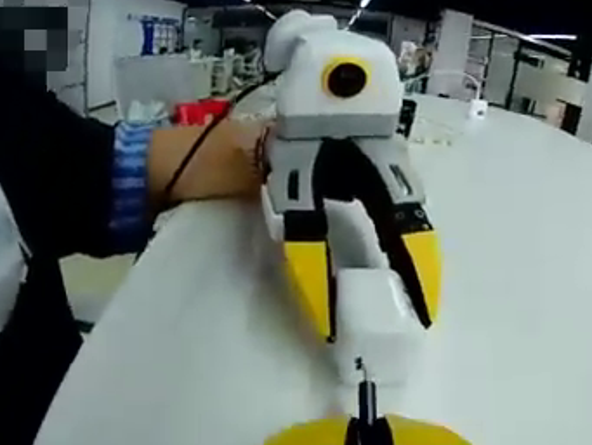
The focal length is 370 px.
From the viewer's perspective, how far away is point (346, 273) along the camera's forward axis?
172 mm

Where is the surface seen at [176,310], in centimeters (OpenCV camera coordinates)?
(-7.1, 4.8, 20.0)

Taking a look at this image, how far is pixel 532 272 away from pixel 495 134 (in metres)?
0.702

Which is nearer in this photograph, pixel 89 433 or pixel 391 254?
pixel 89 433

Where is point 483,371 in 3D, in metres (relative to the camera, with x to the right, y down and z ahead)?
(0.094, 0.076, 0.158)

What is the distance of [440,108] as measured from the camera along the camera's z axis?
43.66 inches

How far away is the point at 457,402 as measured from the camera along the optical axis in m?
0.142

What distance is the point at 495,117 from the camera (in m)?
1.181

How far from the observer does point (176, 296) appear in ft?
0.695

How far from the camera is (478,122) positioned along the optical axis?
971 mm

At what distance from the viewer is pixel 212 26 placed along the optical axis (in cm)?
598.4

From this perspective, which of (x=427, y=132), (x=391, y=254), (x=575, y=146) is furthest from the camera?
(x=575, y=146)

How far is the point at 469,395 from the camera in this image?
14.4cm

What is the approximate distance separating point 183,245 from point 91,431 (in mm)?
159

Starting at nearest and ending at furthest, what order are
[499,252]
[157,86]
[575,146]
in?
[499,252] < [575,146] < [157,86]

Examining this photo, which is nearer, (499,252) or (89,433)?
(89,433)

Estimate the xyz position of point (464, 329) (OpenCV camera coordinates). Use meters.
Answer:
(0.095, 0.061, 0.188)

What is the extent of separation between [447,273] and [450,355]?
8.3 centimetres

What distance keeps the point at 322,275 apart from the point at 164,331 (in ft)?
0.303

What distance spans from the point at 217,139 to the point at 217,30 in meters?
6.801

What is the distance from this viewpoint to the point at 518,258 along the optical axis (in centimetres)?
26.3

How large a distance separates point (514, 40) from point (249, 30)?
4.807m

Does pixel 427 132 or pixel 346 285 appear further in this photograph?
pixel 427 132
